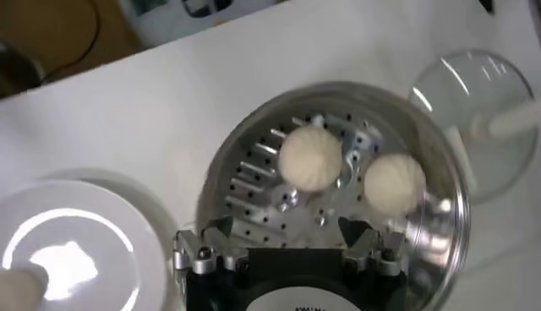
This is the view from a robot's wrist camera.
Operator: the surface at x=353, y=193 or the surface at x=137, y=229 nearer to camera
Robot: the surface at x=353, y=193
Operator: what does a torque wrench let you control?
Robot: how tightly a fastener is turned
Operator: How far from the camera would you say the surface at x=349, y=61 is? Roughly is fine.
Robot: 506 millimetres
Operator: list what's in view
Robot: perforated metal pan, pale round balls, white plate, clear round lid or dish, gripper, white table
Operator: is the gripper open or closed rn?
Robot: open
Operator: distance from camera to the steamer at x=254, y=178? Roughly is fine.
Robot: 344 millimetres
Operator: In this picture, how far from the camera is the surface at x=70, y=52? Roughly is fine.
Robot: 1107 millimetres
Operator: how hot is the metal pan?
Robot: can't tell from a photo
